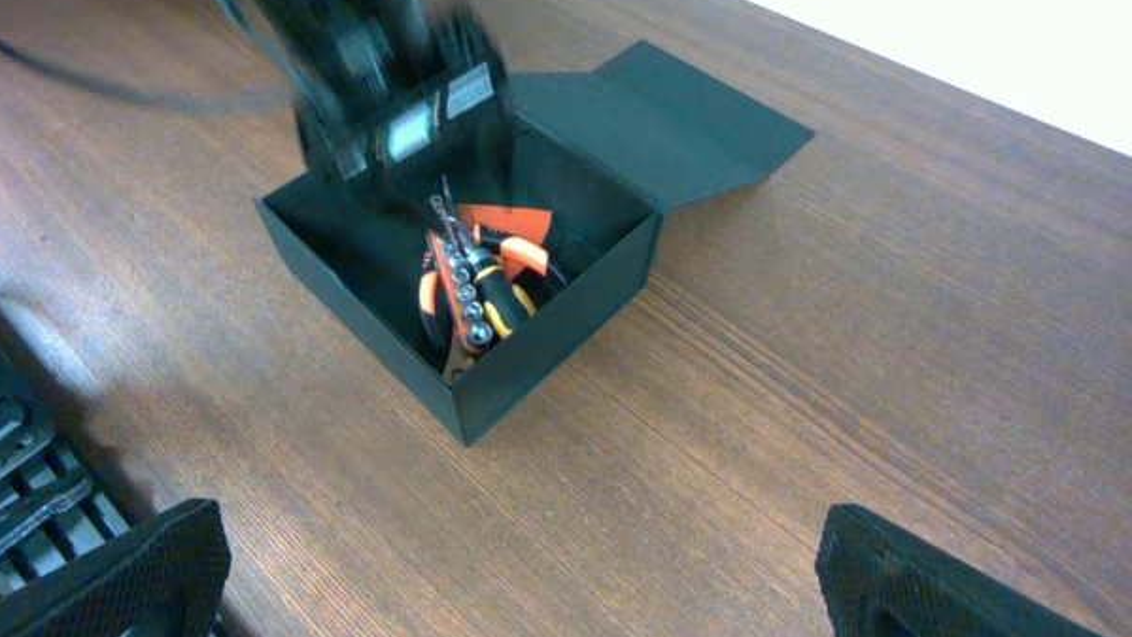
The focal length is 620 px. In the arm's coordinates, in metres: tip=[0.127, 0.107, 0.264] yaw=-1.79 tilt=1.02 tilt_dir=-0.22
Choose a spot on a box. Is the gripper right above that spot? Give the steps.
Box: at (643, 138)
Going straight down, the gripper lands: below the picture
Gap right in the picture ≈ 0.094 m
Gap up in the picture ≈ 0.363 m
Picture right, in the arm's axes = (cos(yaw), sin(yaw)) = (cos(-1.79), sin(-1.79)) = (-0.217, -0.976)
Picture up, in the arm's axes = (-sin(yaw), cos(yaw)) = (0.976, -0.217)
Move = gap right × picture right + gap up × picture up = 0.094 × (-0.217, -0.976) + 0.363 × (0.976, -0.217) = (0.334, -0.171) m
Target = tip + move = (0.127, 0.107) + (0.334, -0.171) = (0.461, -0.064) m
Length of the move = √(0.334² + (-0.171)²) = 0.375 m
Lined up (within 0.02 m)? 0.375 ≥ 0.02, so no
